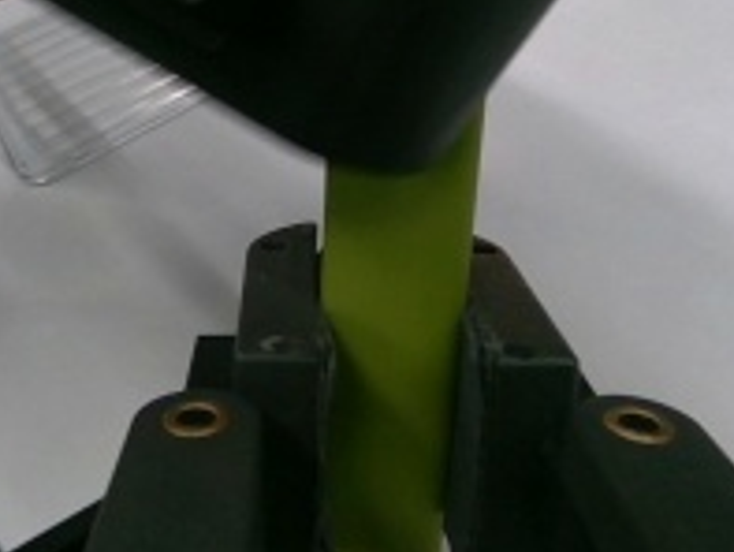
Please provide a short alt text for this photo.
Robot gripper holding a green-handled object
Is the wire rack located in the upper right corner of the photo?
No, it is in the upper left corner.
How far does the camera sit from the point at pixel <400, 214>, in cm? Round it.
That's 8 cm.
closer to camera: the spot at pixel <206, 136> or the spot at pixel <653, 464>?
The spot at pixel <653, 464>, by the look of it.
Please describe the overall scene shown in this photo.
A dark gripper with two jaws holds a yellowish-green, strip-like part that extends upward to a large black shape at the top of the view. The background is a plain, pale surface with soft shadows. Part of a metal wire rack is visible in the upper left corner.
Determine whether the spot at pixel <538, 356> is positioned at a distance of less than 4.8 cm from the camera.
no
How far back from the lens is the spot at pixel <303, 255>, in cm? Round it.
9 cm.
